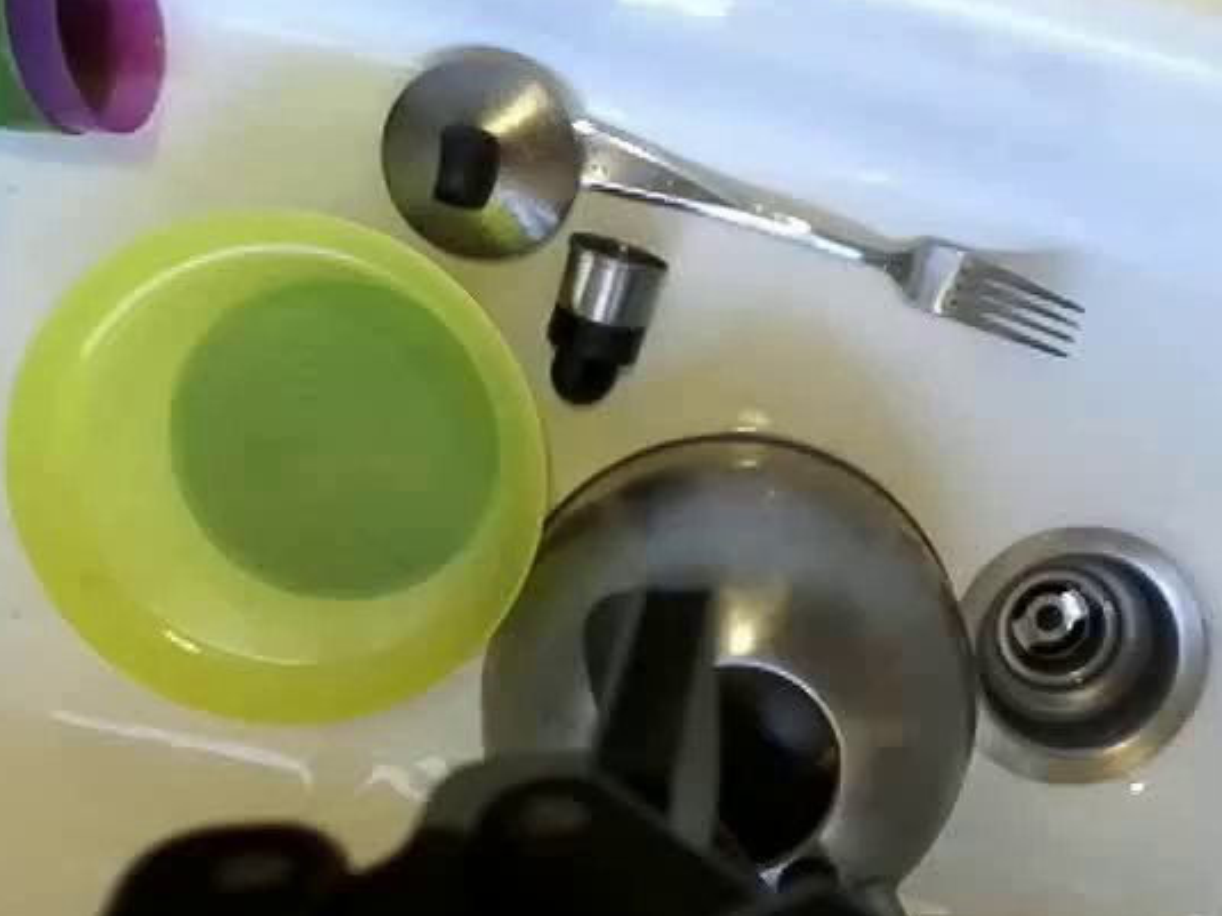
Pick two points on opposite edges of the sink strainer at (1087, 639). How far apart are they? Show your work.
Real size: about 10.9 cm
Endpoints: (1072, 529), (1107, 778)
Apparent size = sqrt((1107 - 1072)^2 + (778 - 529)^2) = 251 px
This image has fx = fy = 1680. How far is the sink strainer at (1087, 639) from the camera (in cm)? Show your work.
Distance = focal length * real size / apparent size = 1680 * 10.9 / 251 = 73.0 cm
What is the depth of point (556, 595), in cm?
60.1
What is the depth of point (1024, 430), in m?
0.67
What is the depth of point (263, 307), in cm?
58.2
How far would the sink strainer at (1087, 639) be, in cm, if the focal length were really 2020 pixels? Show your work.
Distance = focal length * real size / apparent size = 2020 * 10.9 / 251 = 87.7 cm
